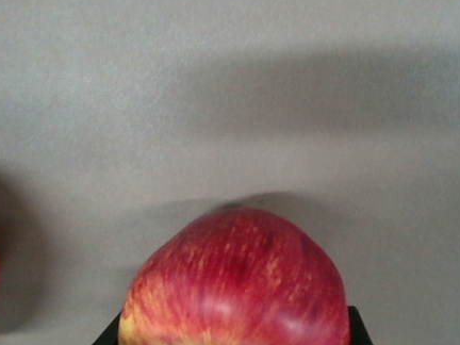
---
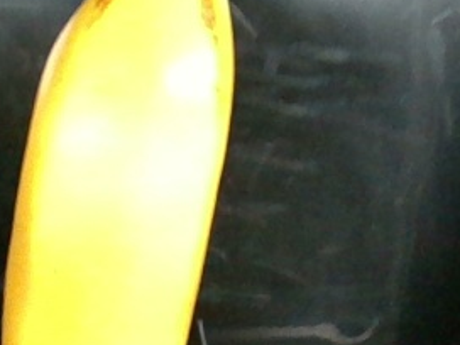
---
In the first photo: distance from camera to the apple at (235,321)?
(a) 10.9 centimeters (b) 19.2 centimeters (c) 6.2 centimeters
(a)

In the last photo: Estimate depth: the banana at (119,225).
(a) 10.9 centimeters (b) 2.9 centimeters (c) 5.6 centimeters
(a)

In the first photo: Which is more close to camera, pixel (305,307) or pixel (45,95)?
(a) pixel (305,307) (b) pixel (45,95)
(a)

